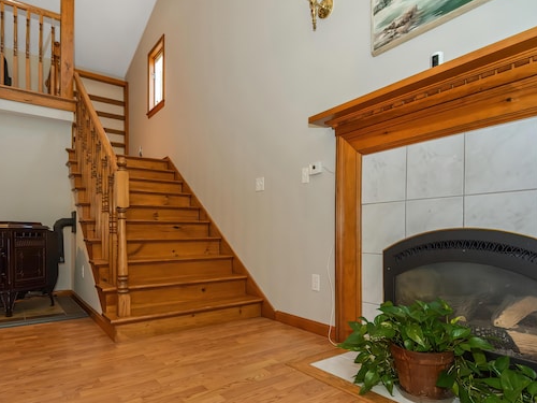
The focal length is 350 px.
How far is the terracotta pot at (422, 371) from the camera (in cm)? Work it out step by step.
Opposite edges: (392, 358), (454, 358)
Real span ~ 26.7 cm
Apparent span = 454 - 392 = 62 px
Distance from the camera = focal length * real span / apparent span = 350 * 26.7 / 62 = 150.7 cm
